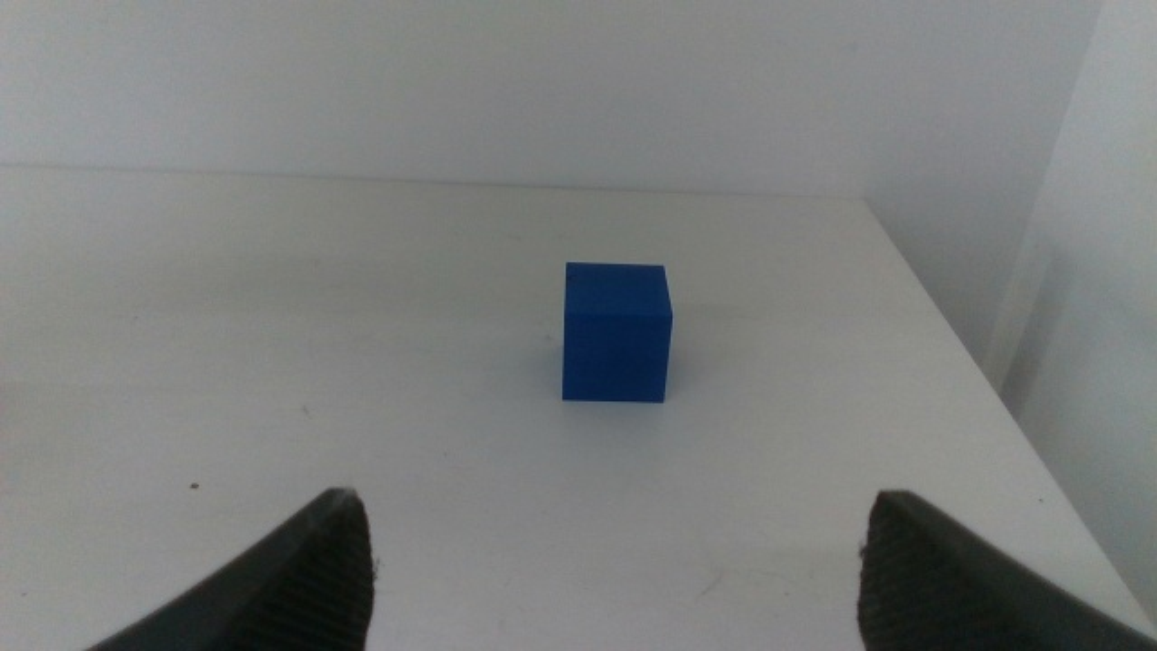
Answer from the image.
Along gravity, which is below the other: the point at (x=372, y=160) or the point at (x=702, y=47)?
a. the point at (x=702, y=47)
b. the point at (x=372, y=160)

b

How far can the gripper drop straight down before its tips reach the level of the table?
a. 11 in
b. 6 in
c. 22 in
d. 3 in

b

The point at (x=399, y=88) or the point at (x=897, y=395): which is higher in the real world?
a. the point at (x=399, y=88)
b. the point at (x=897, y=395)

a

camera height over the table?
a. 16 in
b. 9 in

b

